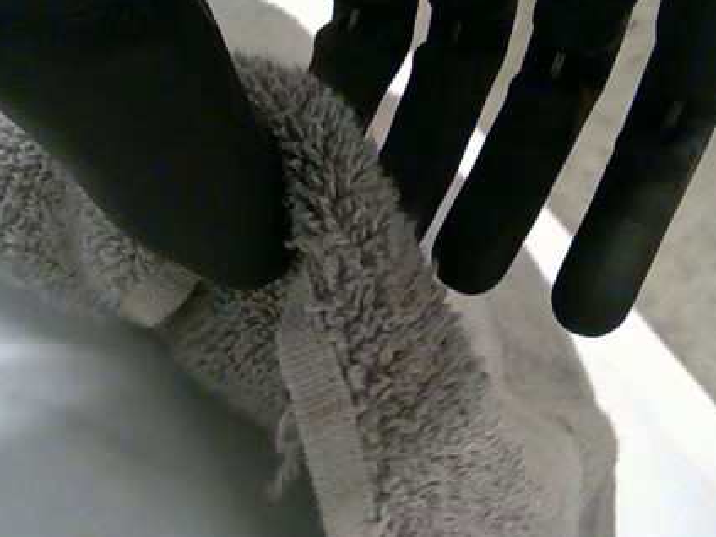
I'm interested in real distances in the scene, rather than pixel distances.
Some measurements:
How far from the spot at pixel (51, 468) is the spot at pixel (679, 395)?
45.7 cm or so.
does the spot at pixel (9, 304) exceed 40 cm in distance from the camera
no
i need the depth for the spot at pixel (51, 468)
Depth: 14.0 cm.
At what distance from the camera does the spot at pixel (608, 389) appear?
About 38.6 cm.
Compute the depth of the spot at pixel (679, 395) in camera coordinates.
47.8 cm or so.
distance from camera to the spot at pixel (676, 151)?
Somewhere near 11.7 cm.
